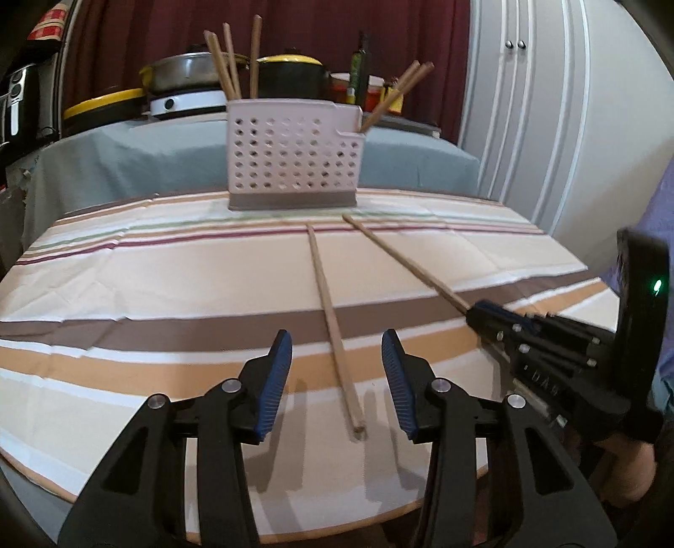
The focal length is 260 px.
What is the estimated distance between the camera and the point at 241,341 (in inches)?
6.13

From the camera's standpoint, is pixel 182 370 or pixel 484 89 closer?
pixel 182 370

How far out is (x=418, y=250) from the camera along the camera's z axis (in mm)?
282

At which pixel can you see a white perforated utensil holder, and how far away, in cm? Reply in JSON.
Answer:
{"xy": [295, 154], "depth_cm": 30.1}

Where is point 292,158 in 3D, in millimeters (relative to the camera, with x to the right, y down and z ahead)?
(-57, -144, 303)

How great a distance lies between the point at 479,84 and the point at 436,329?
48.18 inches

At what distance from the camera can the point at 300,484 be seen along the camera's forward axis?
3.54 inches

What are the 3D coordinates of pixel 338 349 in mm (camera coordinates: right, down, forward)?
(1, 48, 157)

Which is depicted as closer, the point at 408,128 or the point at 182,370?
the point at 182,370

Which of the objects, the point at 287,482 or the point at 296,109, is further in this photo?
the point at 296,109

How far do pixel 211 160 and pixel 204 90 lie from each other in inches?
8.93

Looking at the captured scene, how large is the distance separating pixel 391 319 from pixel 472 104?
3.982 ft

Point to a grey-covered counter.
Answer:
[105,156]

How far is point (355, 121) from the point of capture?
337mm

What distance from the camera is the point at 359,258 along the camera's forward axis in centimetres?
25.4

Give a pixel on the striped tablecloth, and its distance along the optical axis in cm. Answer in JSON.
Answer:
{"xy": [169, 295], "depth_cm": 17.8}

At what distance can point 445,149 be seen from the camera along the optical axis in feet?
1.959

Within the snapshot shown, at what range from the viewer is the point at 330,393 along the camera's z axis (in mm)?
134

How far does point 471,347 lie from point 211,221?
310 millimetres

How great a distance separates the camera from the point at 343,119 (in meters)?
0.336
